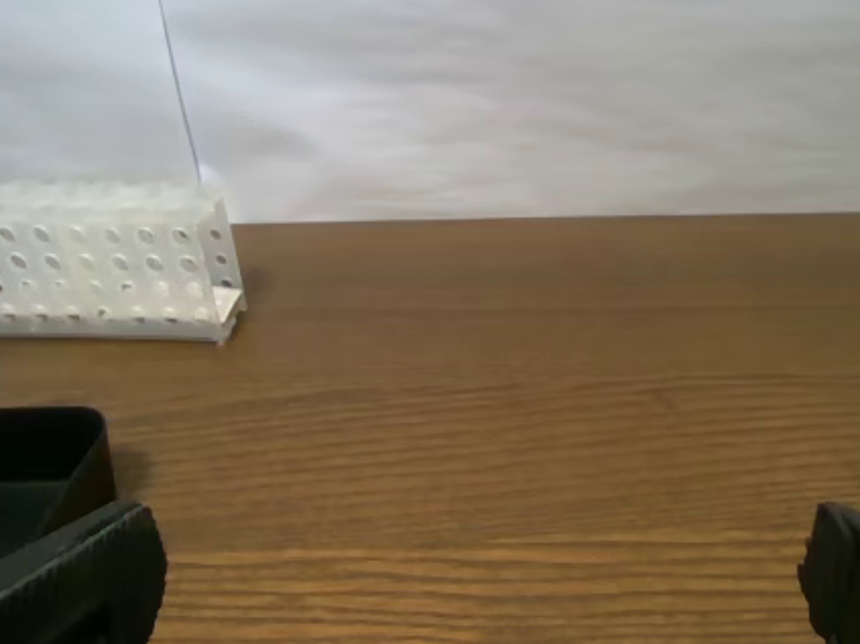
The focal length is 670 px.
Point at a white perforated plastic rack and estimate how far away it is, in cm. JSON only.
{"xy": [98, 261], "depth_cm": 42.4}
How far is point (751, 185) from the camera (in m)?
0.621
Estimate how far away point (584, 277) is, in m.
0.528
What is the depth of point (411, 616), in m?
0.277
